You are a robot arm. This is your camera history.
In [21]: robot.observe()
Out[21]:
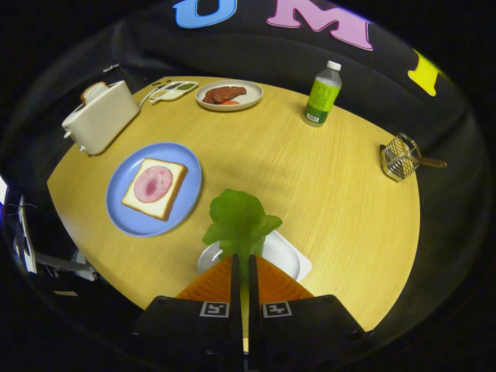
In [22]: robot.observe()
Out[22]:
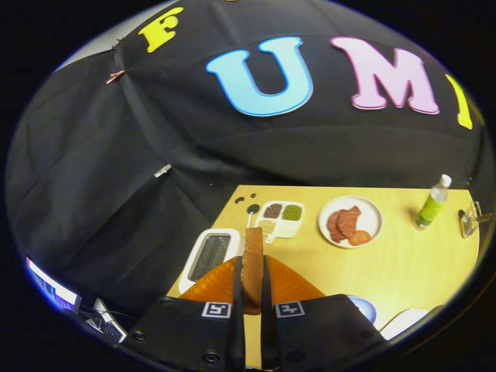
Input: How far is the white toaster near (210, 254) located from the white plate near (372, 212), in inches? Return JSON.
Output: {"result_in": 20.0}
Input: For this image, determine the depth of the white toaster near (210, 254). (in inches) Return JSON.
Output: {"result_in": 14.3}
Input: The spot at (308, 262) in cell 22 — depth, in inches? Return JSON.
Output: {"result_in": 16.4}
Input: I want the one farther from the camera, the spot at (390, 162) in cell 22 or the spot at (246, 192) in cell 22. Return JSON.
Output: {"result": "spot at (246, 192) in cell 22"}
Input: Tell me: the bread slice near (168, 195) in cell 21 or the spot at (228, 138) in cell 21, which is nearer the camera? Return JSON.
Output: {"result": "bread slice near (168, 195) in cell 21"}
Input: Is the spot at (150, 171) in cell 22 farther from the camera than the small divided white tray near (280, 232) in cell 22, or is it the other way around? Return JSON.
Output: {"result": "spot at (150, 171) in cell 22"}
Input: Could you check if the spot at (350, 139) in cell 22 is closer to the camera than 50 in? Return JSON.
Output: {"result": true}
